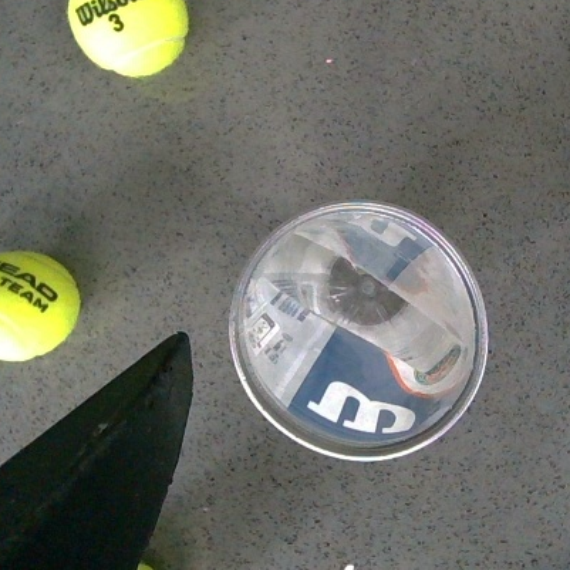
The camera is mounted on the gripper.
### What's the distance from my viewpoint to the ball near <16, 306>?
12.4 inches

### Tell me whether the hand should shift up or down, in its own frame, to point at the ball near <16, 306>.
down

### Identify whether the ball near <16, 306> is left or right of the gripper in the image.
left

